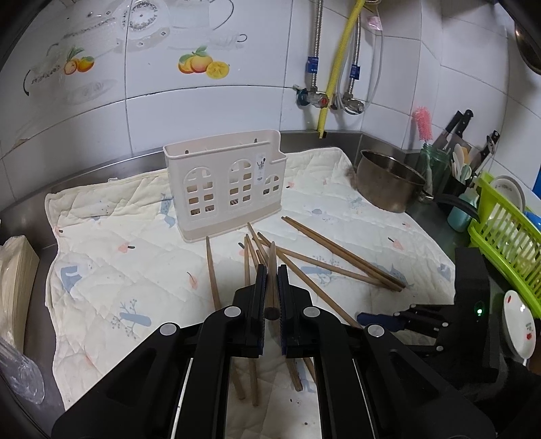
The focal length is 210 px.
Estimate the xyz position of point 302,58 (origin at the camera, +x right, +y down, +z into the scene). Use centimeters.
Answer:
(6.8, -36.8, 37.3)

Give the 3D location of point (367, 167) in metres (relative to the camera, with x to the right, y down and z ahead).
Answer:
(0.214, -0.114, 0.427)

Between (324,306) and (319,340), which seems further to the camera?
(324,306)

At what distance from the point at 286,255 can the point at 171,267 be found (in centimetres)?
17.0

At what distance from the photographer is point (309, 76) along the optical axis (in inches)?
15.22

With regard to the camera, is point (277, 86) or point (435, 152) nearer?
point (277, 86)

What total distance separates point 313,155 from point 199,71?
0.343 metres

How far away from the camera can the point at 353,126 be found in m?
0.590

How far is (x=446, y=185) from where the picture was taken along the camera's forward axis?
476mm

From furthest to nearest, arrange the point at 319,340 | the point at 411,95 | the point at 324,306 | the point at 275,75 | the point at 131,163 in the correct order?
the point at 411,95 → the point at 275,75 → the point at 131,163 → the point at 324,306 → the point at 319,340

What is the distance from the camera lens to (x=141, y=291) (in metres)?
0.224

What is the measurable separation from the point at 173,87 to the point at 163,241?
0.896ft

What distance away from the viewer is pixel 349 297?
253 mm

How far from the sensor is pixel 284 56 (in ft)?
1.161

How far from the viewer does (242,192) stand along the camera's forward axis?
12.35 inches

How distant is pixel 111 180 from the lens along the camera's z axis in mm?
281

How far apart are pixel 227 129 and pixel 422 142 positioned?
0.539m
